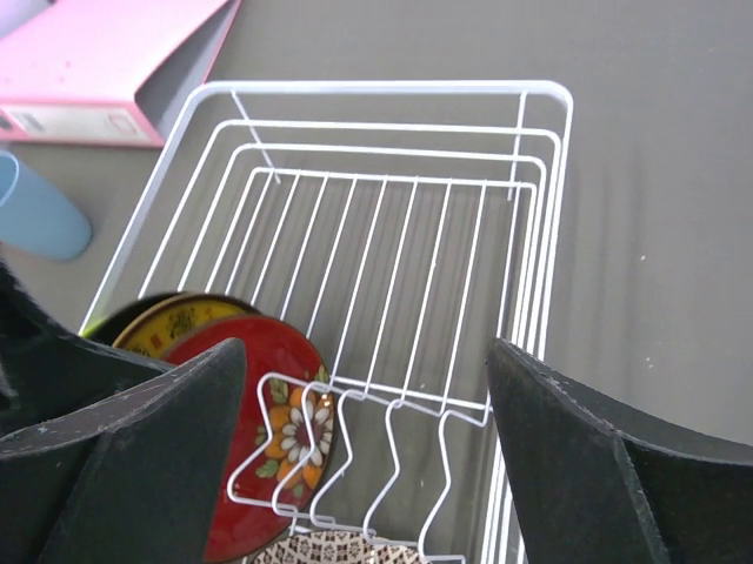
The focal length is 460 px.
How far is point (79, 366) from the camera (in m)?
0.17
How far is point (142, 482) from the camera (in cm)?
8.3
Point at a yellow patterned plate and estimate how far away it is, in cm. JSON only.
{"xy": [181, 314], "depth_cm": 31.0}
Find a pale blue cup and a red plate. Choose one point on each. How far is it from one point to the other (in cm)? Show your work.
Pale blue cup: pixel (40, 222), depth: about 44.8 cm
Red plate: pixel (275, 347), depth: about 32.6 cm
Offset in the image plane: about 28.0 cm
Depth offset = 44.8 - 32.6 = 12.2 cm
Straight-line distance = sqrt(offset in the image plane^2 + depth offset^2) = sqrt(28.0^2 + 12.2^2) = 30.5 cm
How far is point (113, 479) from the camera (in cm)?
7.3
